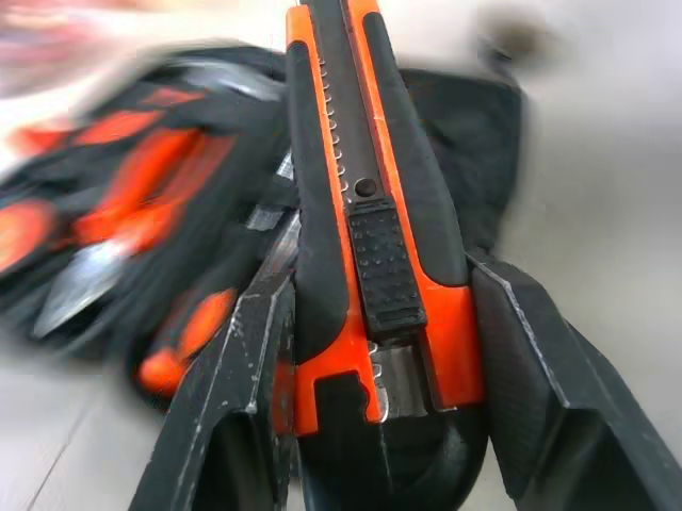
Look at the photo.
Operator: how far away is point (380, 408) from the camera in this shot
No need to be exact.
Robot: 8 cm
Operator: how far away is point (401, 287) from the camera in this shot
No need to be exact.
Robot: 9 cm
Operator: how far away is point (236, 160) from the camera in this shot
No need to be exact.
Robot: 25 cm
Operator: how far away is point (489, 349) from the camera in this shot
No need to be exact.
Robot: 8 cm
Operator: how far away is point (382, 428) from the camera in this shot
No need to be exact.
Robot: 8 cm
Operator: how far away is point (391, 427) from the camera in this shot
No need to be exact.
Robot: 8 cm
